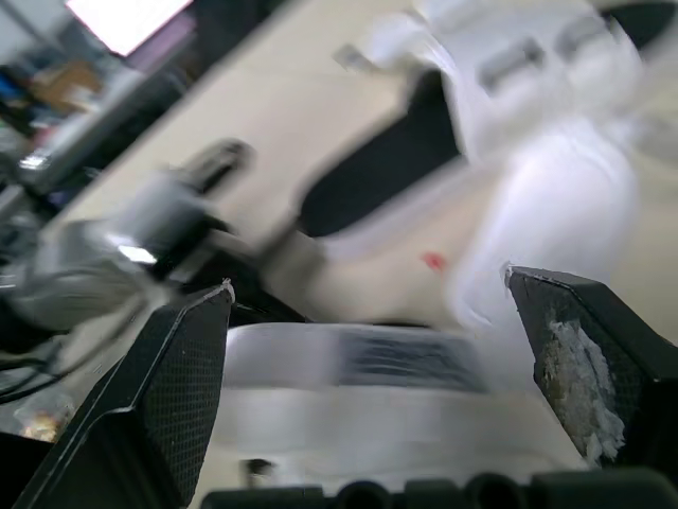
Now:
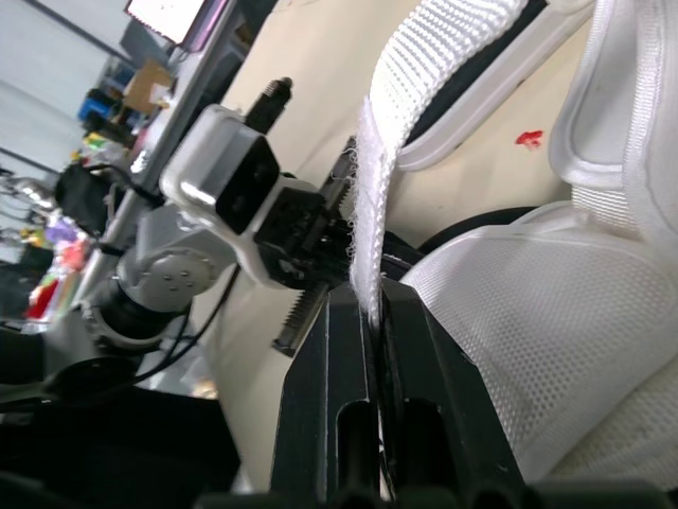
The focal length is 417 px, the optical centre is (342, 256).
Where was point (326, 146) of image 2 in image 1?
[253, 212]
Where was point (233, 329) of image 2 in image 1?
hidden
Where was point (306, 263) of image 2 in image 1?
hidden
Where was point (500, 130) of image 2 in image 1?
[409, 246]
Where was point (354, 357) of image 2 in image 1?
on the gripper
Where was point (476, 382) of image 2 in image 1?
on the gripper
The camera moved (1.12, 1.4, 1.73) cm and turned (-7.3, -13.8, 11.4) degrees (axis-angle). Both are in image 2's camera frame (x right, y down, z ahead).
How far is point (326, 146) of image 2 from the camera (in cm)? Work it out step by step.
In image 1: (253, 212)
Lens distortion: small
Corrected for the turn = (253, 212) rotated by (7.3, 13.8, -11.4) degrees = (341, 168)
Parallax in y = 168 - 146 = 22 px
Pixels from centre = 168 - 256 = -88 px
Depth = (focal length * move down - pixels from centre * move ahead) / parallax = (417 * 1.4 - (-88) * 1.73) / 22 = (583.8 - (-152.24)) / 22 = 736.04 / 22 = 33.5 cm
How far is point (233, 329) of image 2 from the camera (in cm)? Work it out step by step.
In image 1: hidden, so can't triangulate
Depth ≈ 34.4 cm
